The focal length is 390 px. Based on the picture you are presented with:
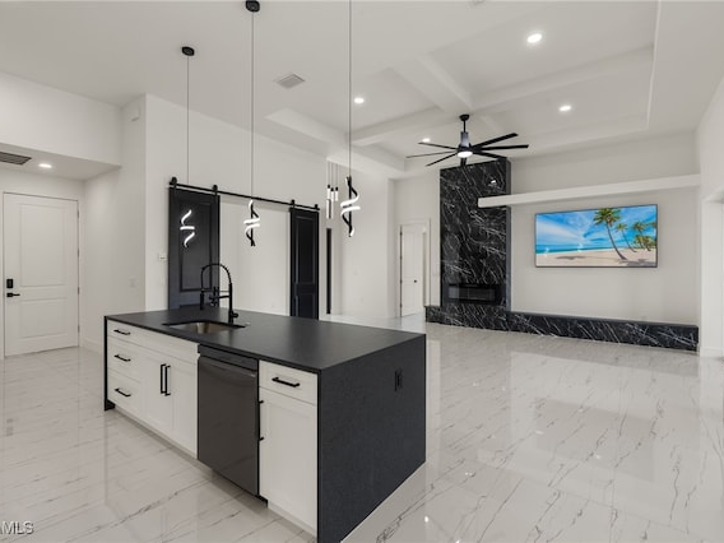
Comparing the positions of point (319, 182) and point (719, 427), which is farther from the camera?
point (319, 182)

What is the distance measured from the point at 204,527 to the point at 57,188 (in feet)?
19.7

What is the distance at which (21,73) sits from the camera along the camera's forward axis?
13.8 feet

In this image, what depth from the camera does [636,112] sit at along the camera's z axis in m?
5.88

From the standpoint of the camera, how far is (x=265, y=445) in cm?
194

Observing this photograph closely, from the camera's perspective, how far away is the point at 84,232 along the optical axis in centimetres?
595

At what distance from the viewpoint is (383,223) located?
30.8 feet

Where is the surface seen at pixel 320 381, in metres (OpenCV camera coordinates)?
(-0.18, 0.47, 1.68)

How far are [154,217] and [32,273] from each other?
7.91 feet

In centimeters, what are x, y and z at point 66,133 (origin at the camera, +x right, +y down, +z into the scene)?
(-358, -168, 467)

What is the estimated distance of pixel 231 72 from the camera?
4.23 metres

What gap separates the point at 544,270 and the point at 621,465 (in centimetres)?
546

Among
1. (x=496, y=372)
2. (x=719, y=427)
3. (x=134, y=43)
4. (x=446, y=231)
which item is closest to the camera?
(x=719, y=427)

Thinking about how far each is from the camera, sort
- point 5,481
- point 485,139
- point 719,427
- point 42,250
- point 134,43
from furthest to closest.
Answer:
point 485,139 > point 42,250 > point 134,43 > point 719,427 > point 5,481

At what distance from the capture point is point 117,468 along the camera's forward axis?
2422mm

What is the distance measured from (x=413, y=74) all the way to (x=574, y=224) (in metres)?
4.36

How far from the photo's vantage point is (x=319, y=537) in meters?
1.69

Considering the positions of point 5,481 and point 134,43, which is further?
point 134,43

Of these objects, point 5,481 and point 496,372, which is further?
point 496,372

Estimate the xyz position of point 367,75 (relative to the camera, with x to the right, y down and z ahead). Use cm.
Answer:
(6, -216, 433)

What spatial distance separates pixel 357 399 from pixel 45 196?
6216 mm

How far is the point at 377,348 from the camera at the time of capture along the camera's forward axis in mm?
2096

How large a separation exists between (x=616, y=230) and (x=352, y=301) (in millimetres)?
5799
